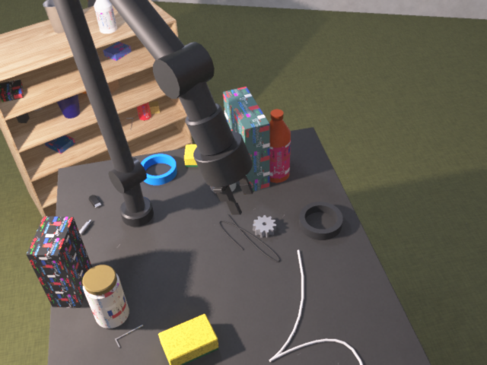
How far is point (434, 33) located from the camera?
11.030 feet

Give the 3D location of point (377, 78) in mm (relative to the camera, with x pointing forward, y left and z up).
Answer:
(3025, -746, 577)

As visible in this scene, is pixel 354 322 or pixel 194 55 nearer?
pixel 194 55

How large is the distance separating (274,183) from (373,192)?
111.4 centimetres

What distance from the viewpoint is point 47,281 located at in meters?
1.082

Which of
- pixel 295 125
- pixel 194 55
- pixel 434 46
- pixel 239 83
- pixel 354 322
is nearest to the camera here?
pixel 194 55

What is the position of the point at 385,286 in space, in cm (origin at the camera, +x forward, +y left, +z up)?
(115.3, -30.1, -22.0)

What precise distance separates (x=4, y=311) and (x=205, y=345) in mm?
1288

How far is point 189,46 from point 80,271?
59.4 cm

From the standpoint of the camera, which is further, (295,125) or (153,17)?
(295,125)

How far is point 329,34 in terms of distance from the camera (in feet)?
11.144

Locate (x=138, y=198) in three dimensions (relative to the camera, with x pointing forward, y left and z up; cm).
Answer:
(126.0, 24.4, -3.6)

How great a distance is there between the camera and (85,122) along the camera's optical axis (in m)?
2.088

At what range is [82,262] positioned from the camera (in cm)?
114.5

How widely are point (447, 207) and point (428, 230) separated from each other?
6.39 inches

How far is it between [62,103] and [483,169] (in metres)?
1.832

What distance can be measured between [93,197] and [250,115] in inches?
17.73

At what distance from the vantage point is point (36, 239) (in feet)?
3.449

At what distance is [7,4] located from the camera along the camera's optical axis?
3.867m

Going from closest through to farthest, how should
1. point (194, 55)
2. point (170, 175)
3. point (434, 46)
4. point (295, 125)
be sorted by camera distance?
point (194, 55), point (170, 175), point (295, 125), point (434, 46)

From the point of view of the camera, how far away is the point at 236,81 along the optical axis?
3.055 meters

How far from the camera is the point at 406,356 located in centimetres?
103.7

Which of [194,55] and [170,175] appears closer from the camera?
[194,55]
